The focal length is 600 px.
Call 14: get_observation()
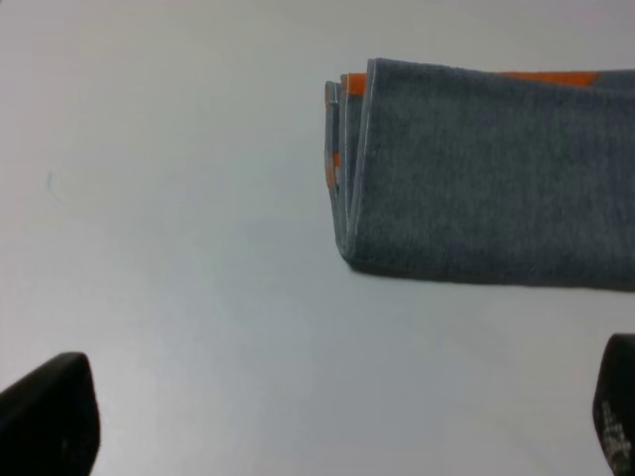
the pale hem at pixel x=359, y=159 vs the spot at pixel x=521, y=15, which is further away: The spot at pixel x=521, y=15
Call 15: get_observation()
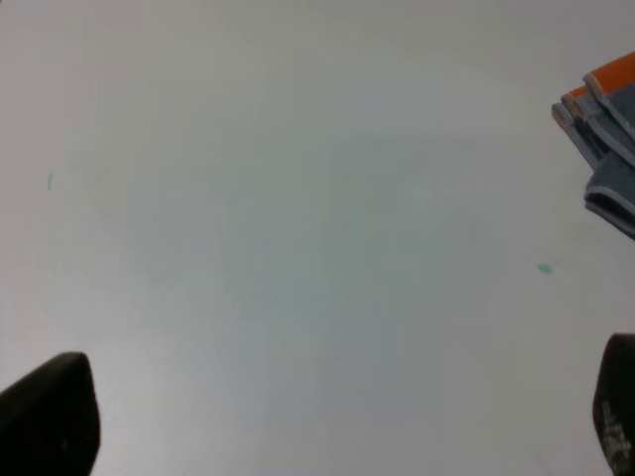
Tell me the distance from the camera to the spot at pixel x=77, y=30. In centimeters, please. 48.0 cm
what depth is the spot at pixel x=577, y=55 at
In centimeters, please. 49.0 cm
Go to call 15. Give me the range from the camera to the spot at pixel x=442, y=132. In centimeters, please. 44.4 cm
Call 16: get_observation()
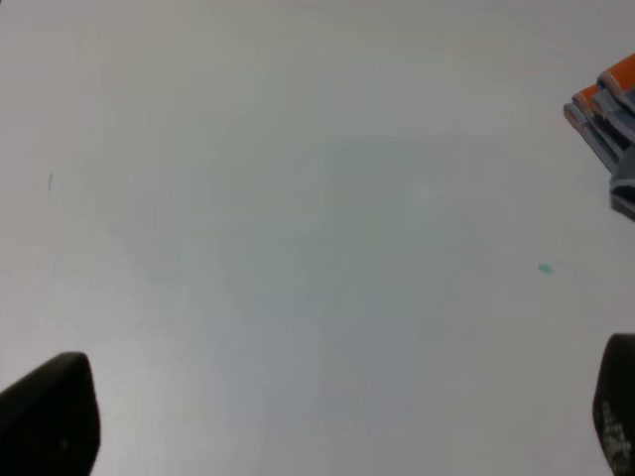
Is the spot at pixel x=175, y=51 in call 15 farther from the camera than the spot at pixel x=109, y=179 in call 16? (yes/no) Yes
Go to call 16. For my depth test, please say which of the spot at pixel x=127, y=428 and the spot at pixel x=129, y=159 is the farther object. The spot at pixel x=129, y=159
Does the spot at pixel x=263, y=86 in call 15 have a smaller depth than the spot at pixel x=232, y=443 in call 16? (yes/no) No
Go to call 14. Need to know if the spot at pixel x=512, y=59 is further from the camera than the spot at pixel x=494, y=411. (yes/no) Yes
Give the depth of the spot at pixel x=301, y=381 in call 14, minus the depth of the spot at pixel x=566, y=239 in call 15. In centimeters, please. -5.5 cm
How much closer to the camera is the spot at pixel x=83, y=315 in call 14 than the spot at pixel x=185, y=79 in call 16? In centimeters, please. 9.8 cm
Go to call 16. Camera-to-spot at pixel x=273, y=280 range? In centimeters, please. 37.8 cm
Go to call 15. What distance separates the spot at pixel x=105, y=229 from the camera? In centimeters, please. 39.1 cm
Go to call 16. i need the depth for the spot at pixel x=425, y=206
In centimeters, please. 41.1 cm
